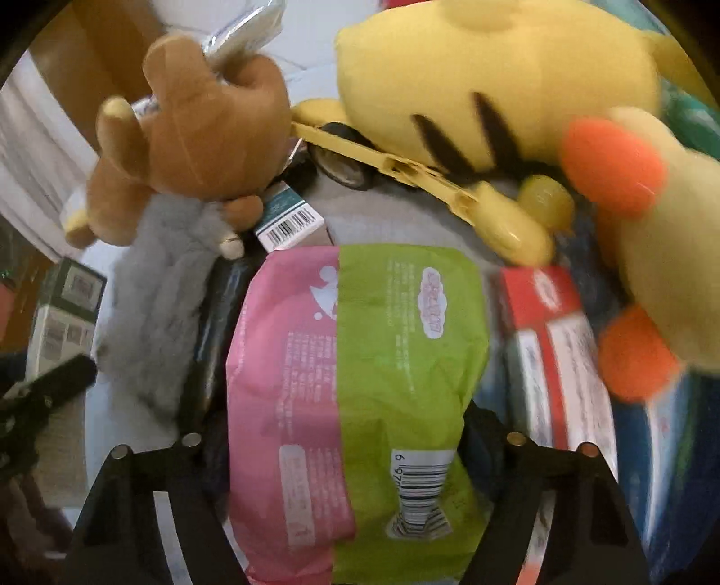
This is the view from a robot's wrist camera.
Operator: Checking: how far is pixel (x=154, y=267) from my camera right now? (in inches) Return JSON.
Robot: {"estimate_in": 4.1}
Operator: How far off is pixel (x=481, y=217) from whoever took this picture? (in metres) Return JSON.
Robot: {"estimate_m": 0.121}
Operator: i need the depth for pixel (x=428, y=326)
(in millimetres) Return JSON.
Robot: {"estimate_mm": 91}
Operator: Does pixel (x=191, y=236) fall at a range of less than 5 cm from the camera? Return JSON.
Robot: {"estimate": false}
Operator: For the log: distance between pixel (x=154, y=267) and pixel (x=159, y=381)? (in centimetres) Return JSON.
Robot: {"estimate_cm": 5.2}
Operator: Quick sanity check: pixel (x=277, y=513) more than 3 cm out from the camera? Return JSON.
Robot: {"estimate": true}
